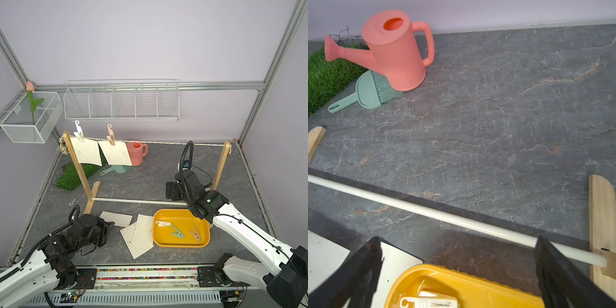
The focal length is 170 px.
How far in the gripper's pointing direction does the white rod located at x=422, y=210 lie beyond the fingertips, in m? 0.153 m
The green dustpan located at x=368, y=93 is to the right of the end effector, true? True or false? false
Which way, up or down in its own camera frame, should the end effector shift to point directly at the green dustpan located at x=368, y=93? up
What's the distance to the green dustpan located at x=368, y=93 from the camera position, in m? 0.434 m
